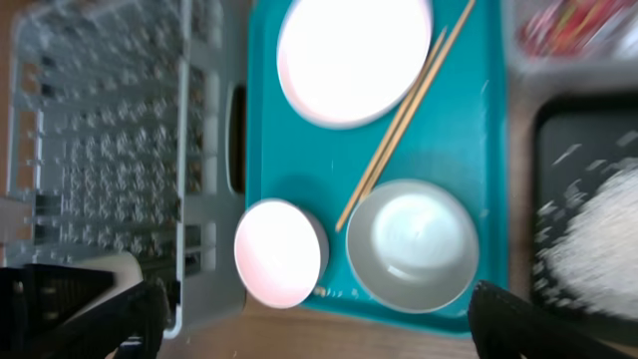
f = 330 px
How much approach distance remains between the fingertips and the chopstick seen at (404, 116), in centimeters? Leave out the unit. 27.6
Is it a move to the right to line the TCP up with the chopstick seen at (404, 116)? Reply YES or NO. YES
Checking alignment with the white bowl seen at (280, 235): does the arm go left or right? left
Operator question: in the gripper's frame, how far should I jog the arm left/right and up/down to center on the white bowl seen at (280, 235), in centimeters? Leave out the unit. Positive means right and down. (-4.7, 16.6)
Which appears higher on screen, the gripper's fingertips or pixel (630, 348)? the gripper's fingertips
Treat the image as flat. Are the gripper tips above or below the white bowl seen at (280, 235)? below
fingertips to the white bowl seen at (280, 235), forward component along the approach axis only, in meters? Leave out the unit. 0.272
